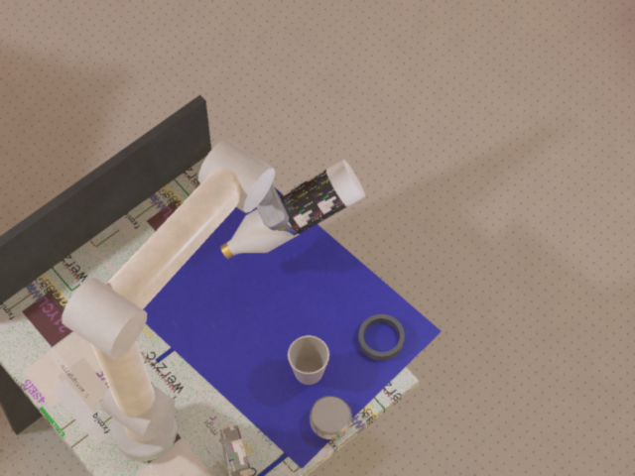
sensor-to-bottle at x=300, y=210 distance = 3.48 m
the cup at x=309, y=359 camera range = 3.58 m
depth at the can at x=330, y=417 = 3.49 m
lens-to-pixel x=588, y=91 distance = 4.64 m
